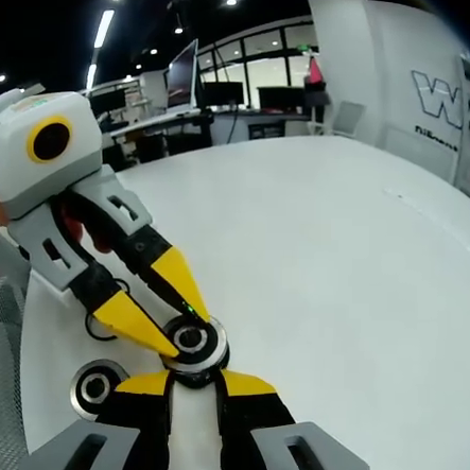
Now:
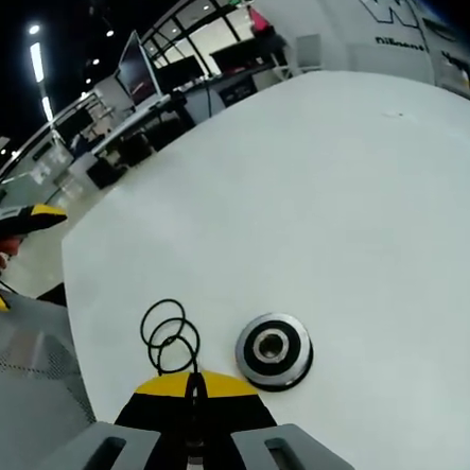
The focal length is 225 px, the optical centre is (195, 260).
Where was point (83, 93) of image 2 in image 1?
[128, 76]
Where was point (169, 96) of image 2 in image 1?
[199, 110]
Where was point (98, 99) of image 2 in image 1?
[139, 87]
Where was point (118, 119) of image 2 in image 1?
[148, 113]
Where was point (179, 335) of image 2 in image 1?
hidden
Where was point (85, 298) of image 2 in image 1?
hidden
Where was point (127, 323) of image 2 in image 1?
hidden
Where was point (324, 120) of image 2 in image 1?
[326, 179]
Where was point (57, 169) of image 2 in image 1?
hidden
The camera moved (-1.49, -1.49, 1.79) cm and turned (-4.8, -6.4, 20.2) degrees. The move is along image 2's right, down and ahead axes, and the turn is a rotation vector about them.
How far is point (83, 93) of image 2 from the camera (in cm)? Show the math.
Match in image 1: (128, 76)
Lens distortion: too large to triangulate
Depth by eye ≈ 371.1 cm
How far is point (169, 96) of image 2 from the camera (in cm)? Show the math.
Match in image 1: (199, 110)
Lens distortion: too large to triangulate
Depth by eye ≈ 49.0 cm
